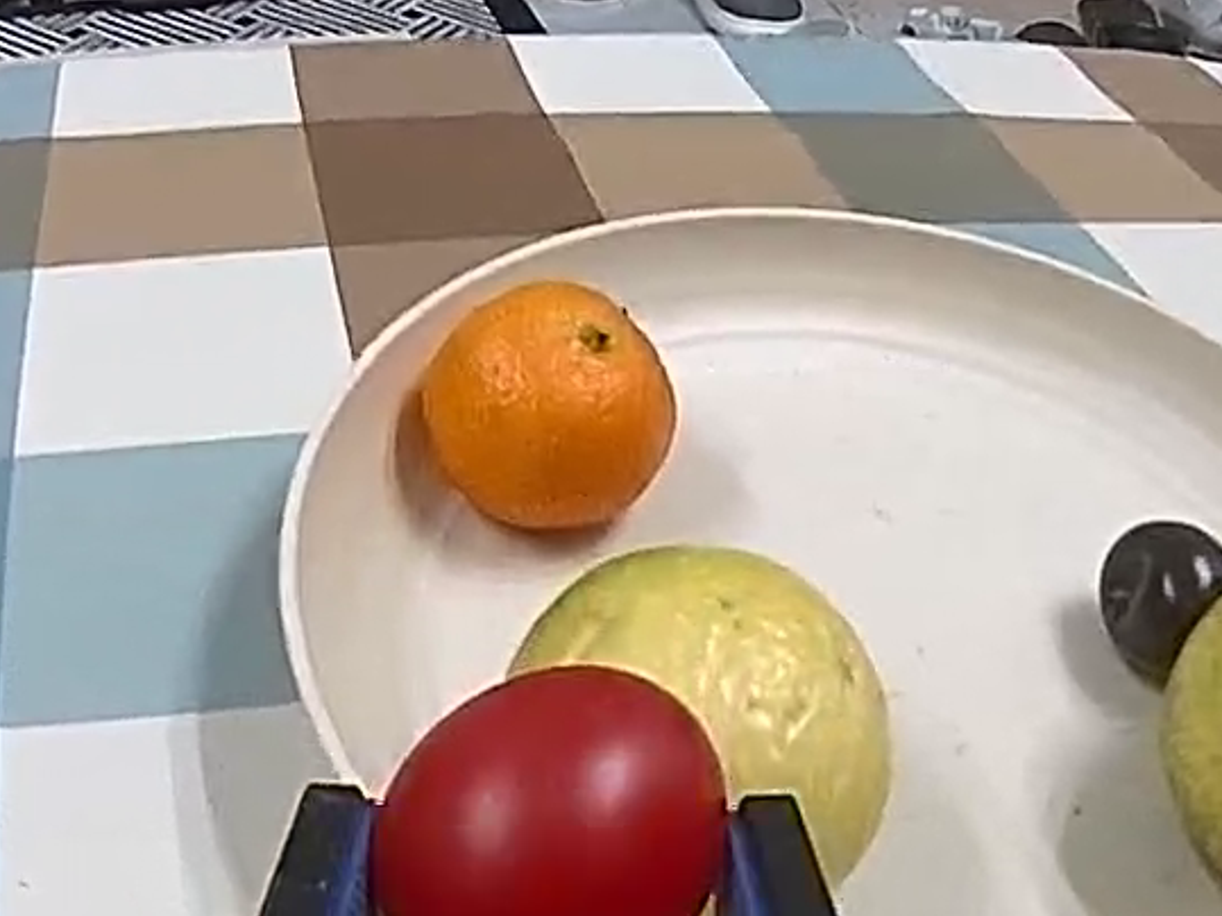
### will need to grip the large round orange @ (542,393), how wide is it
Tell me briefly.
That'd be about 3.9 cm.

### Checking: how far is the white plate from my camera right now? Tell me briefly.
About 26.5 cm from the camera.

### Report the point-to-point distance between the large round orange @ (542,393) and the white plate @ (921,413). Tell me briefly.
It comes to 9.1 cm.

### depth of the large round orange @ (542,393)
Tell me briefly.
About 21.1 cm from the camera.

